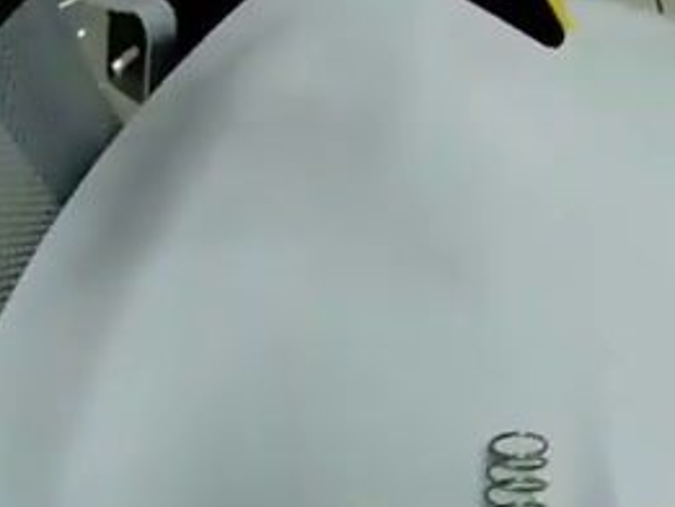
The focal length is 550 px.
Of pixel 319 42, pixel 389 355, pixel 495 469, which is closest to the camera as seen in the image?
pixel 495 469

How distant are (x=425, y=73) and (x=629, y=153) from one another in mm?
109

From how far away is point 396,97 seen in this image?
25.0 cm

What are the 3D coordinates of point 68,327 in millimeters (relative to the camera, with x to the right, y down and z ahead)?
(-88, 20, 161)

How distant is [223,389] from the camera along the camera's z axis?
14.6cm

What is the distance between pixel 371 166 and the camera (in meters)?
0.21

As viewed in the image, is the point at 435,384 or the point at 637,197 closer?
the point at 435,384

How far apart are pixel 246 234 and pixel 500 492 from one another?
115mm

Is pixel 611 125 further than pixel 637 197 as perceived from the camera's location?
Yes

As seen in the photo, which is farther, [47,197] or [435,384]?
[47,197]

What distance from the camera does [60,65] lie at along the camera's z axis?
0.21 meters

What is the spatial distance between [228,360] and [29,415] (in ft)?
0.21

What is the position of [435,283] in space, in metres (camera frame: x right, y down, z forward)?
(0.031, 0.009, 0.171)

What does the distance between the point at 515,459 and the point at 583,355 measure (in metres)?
0.04

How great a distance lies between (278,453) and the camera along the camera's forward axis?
132 mm

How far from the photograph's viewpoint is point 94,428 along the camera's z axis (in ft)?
0.45

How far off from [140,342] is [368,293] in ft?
0.23

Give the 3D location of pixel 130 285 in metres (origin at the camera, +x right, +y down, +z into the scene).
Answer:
(-0.069, 0.008, 0.171)

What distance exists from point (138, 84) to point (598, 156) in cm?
82.0

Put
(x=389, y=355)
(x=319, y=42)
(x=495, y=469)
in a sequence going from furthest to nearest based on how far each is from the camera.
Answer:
(x=319, y=42)
(x=389, y=355)
(x=495, y=469)

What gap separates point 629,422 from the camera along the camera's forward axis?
0.440 ft

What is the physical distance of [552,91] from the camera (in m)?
0.26

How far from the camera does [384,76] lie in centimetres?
26.4
